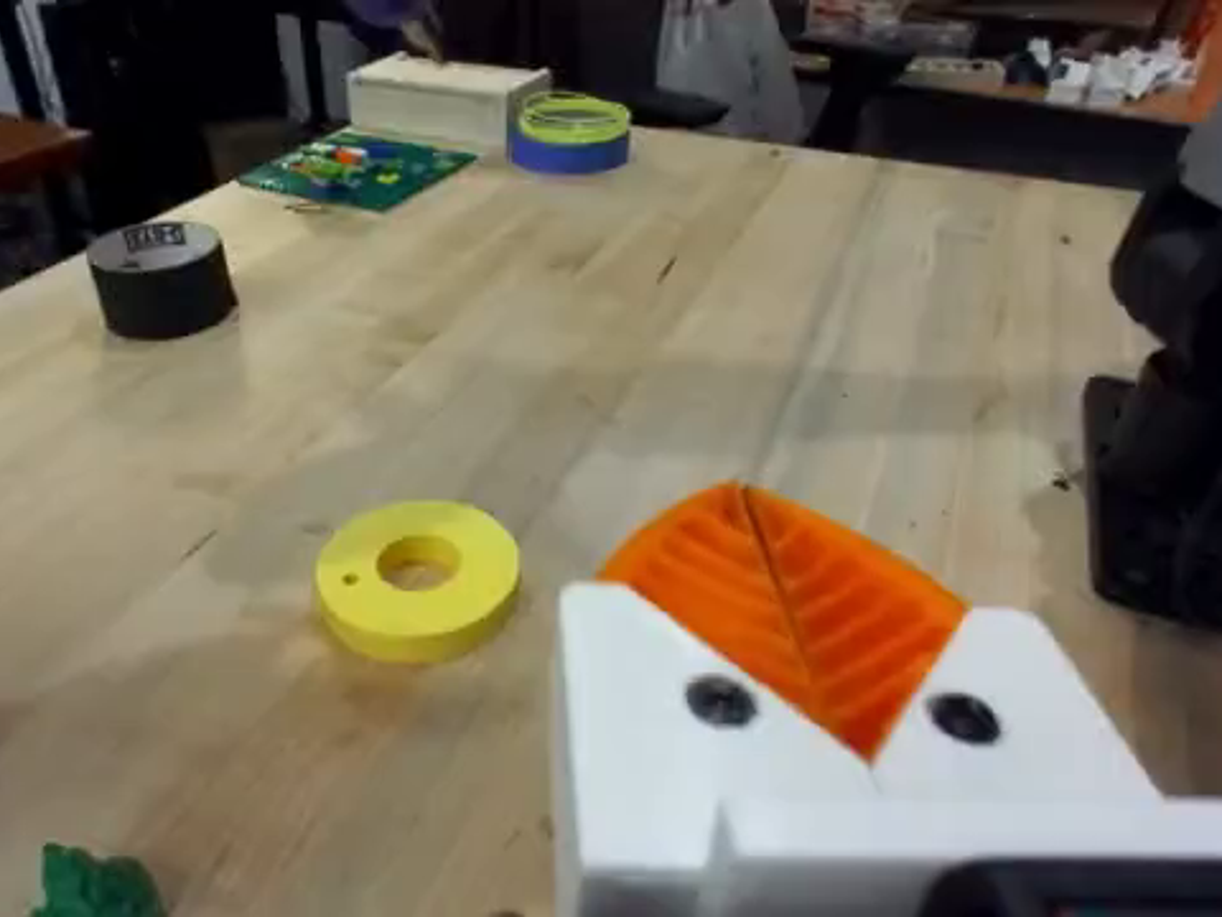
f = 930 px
(1) Depth estimate for the dark-green leafy toy vegetable, please.
a: 28.0 cm b: 13.1 cm
Solution: a
(2) Teleop here, how wide is the black tape roll so I can set the jaws?
a: 8.0 cm b: 3.7 cm
Solution: a
(3) The black tape roll — depth?
a: 59.8 cm b: 97.8 cm c: 36.6 cm d: 160.0 cm
Solution: a
